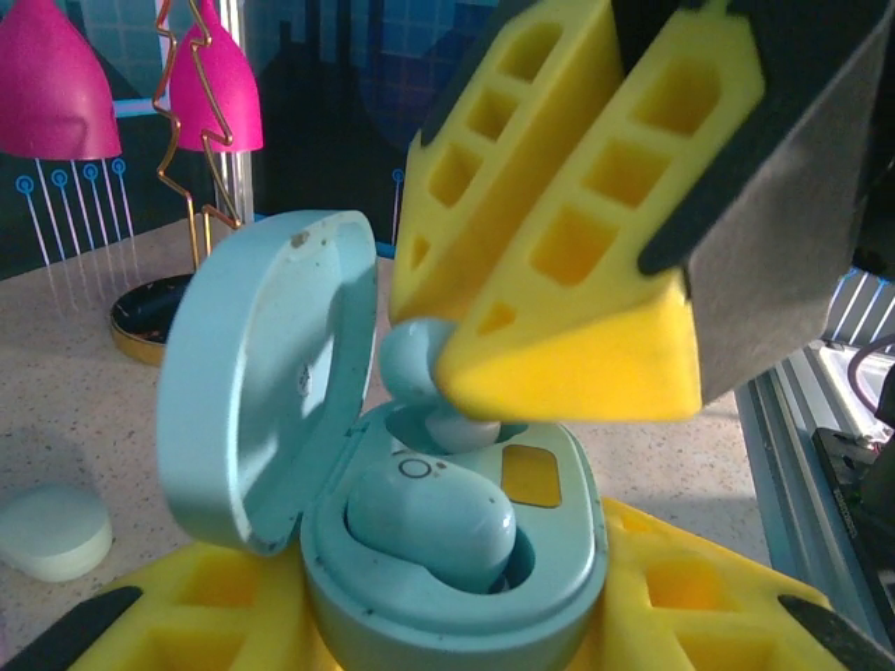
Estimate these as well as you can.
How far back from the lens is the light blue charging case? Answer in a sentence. From the lens, the light blue charging case is about 0.075 metres away.
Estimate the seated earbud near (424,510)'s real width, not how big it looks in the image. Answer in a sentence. The seated earbud near (424,510) measures 0.012 metres across.
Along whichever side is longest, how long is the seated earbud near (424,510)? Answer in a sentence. The overall length of the seated earbud near (424,510) works out to 0.020 metres.
